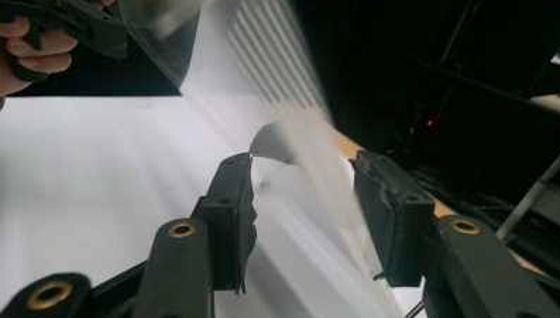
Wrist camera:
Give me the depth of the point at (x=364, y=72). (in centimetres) about 158.6 centimetres
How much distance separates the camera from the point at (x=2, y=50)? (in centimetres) about 25.7 centimetres
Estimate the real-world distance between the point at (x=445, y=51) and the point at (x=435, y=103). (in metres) about 0.320 metres
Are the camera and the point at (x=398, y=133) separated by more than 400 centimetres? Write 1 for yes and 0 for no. 0
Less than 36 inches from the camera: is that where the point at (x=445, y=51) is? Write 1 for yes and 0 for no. 0
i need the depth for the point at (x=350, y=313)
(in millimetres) about 277 millimetres
